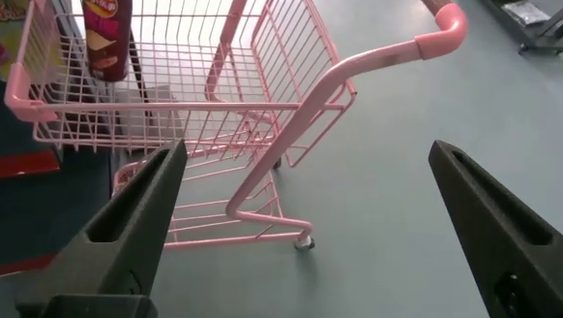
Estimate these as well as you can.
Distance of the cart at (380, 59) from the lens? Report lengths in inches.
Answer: 14.9 inches
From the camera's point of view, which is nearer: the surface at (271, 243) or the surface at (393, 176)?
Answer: the surface at (271, 243)
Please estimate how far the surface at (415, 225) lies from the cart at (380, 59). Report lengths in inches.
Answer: 42.2 inches
